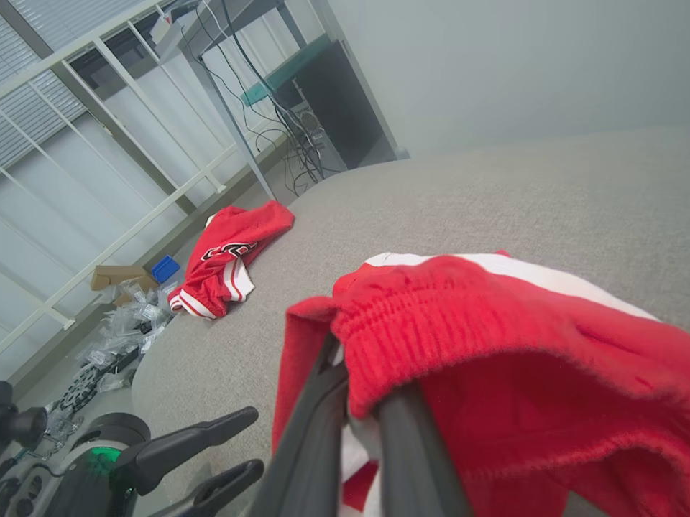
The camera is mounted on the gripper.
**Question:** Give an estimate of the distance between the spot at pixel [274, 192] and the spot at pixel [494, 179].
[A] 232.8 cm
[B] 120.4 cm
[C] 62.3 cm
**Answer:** B

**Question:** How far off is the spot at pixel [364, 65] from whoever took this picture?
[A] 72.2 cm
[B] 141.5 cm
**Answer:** A

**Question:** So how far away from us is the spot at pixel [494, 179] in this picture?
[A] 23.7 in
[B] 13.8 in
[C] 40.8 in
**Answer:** B

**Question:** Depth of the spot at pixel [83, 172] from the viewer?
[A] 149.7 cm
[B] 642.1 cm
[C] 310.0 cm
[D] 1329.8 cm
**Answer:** A

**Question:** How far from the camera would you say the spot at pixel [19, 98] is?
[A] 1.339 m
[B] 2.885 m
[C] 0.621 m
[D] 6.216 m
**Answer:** A

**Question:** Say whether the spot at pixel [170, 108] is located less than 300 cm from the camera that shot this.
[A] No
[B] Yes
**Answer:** B

